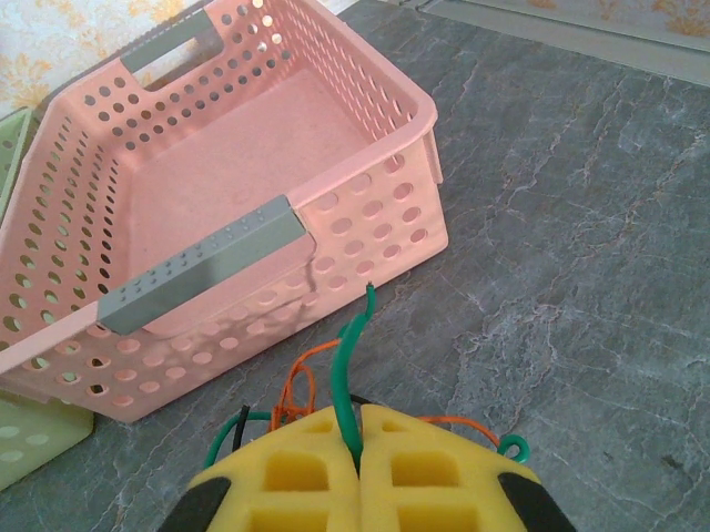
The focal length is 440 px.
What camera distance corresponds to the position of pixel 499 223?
0.726 ft

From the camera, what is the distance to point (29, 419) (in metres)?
0.20

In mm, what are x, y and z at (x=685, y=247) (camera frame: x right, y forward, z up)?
(137, 180, 6)

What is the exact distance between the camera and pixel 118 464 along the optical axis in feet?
0.70

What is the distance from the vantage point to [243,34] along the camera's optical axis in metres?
0.38

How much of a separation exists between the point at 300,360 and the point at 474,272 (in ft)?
0.31

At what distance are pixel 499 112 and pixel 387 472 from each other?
258 mm

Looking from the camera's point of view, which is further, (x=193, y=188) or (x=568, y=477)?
(x=193, y=188)

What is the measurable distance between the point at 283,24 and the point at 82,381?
328mm

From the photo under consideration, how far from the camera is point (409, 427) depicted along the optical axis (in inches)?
3.10

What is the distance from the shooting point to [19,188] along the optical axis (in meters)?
0.25

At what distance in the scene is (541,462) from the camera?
152 millimetres

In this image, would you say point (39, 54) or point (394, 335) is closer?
point (394, 335)

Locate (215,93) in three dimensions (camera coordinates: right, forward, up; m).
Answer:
(-0.133, 0.399, 0.156)

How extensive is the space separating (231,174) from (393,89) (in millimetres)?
191

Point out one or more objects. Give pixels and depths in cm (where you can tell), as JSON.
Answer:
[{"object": "black cable", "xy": [239, 430]}, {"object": "green cable", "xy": [342, 377]}, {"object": "green basket", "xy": [22, 443], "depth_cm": 21.0}, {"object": "pink basket", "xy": [222, 167], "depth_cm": 34.7}]

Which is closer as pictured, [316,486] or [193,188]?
[316,486]

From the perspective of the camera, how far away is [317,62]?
1.130 feet
